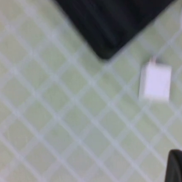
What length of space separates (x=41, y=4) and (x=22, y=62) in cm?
10.0

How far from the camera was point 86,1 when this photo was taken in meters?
0.406

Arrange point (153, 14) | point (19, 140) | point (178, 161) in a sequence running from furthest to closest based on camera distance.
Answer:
point (153, 14) → point (19, 140) → point (178, 161)

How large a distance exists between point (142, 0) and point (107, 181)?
1.008 ft

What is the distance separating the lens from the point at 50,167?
38.9 centimetres

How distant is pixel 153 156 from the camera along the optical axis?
0.438 meters

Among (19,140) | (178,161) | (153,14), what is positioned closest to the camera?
(178,161)

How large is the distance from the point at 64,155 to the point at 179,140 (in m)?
0.208

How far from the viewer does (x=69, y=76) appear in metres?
0.417

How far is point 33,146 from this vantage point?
0.387m

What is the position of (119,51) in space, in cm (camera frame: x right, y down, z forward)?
(4.6, -6.5, 42.2)

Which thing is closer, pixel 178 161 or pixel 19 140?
pixel 178 161

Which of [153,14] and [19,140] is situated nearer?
[19,140]

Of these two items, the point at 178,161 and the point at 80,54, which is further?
the point at 80,54

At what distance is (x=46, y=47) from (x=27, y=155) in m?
0.173

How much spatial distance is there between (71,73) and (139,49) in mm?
133

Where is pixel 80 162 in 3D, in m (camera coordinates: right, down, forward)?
(-0.017, 0.113, 0.403)

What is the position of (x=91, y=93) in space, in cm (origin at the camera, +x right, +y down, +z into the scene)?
(0.1, 0.5, 42.4)

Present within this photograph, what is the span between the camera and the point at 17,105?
38.9 cm

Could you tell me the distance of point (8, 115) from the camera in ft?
1.258

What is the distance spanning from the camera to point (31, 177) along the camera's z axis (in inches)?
14.93

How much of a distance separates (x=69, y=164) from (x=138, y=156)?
11.8cm

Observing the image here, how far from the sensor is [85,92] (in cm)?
42.1
